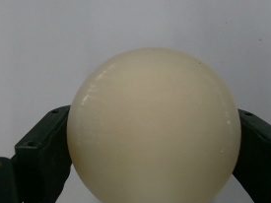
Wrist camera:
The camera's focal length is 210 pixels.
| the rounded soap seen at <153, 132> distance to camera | 0.072 m. |
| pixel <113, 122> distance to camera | 0.073 m. |
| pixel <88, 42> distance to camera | 0.131 m. |
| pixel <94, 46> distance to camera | 0.130 m. |
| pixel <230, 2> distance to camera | 0.131 m. |
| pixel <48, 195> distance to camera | 0.067 m. |
